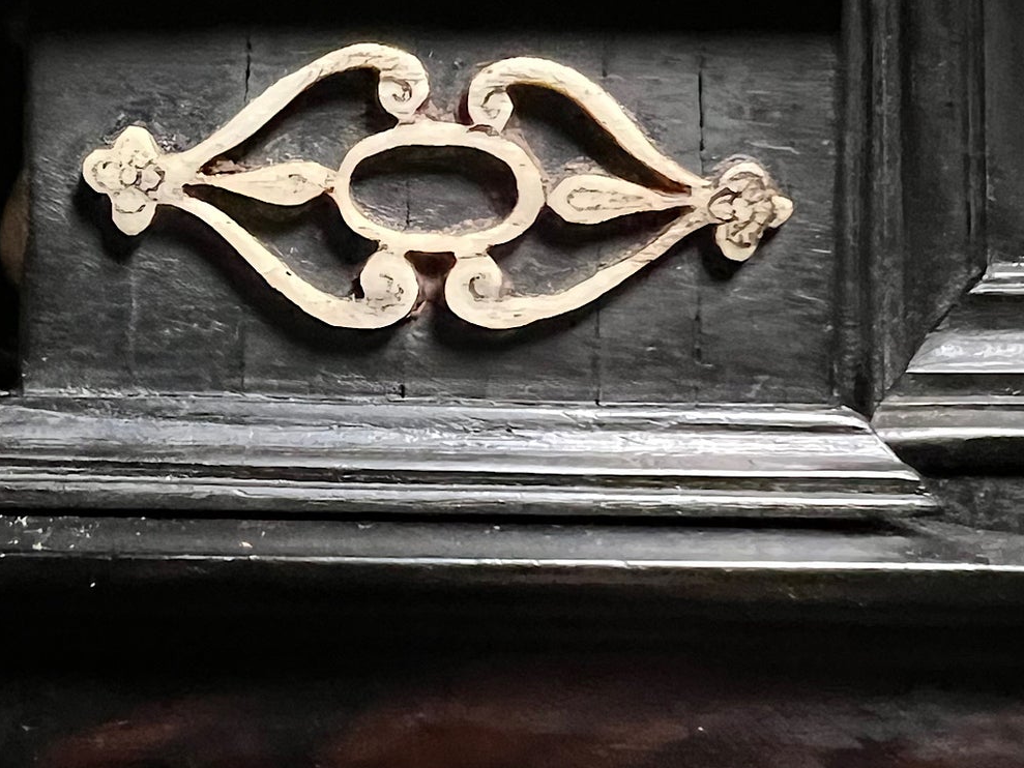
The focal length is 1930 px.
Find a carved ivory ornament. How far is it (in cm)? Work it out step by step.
Pixel: (465, 248)
Edges: (82, 171), (788, 206)
Size in pixels = sqrt((788 - 82)**2 + (206 - 171)**2) = 707 px
Physical size ~ 8.7 cm
Distance = focal length * physical size / size in pixels = 1930 * 8.7 / 707 = 23.7 cm
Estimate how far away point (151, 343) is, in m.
0.240
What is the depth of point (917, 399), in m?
0.291
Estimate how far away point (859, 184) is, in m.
0.292
